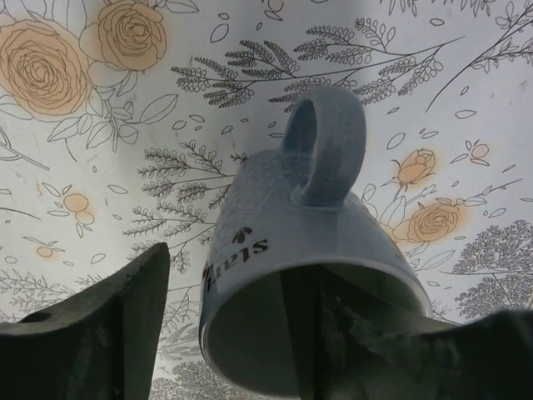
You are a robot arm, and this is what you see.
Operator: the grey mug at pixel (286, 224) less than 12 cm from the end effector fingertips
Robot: yep
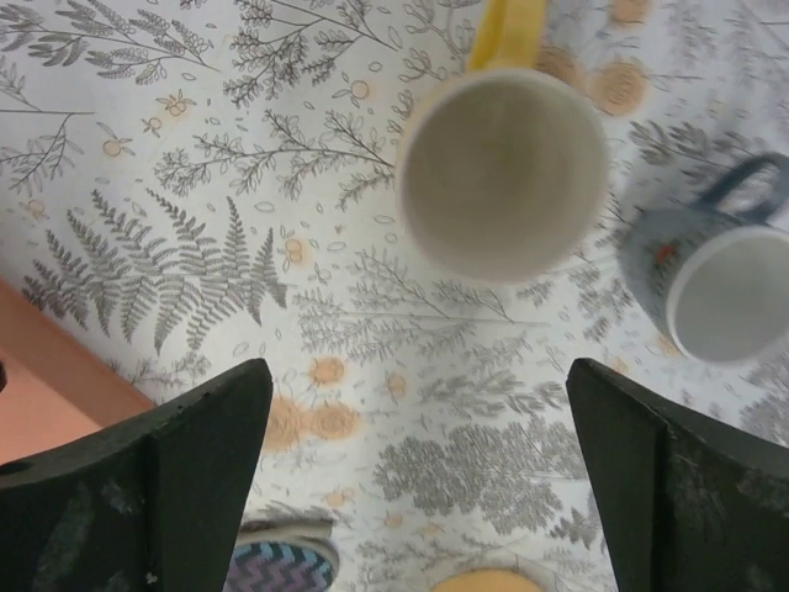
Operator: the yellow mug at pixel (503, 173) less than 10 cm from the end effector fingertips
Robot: nope
